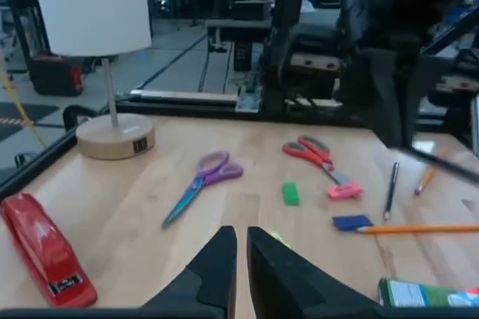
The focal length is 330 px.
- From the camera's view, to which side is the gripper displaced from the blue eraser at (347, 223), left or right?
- Left
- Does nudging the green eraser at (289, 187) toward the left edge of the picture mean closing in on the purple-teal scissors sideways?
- Yes
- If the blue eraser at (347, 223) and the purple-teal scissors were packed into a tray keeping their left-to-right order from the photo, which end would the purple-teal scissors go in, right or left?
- Left
